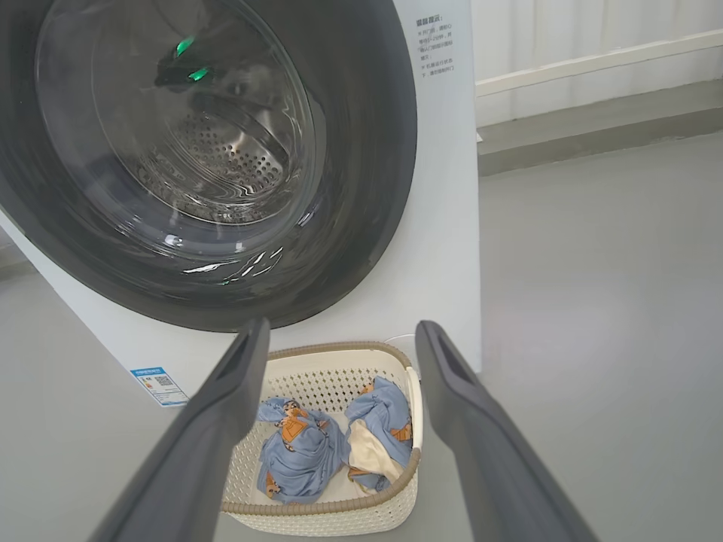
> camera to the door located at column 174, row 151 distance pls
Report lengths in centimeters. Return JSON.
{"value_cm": 43.4}
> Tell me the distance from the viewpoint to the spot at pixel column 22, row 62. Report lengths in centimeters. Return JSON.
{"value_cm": 33.3}
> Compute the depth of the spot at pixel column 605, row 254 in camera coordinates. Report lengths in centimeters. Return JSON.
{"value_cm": 79.9}
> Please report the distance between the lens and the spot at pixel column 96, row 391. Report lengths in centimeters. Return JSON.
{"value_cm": 77.4}
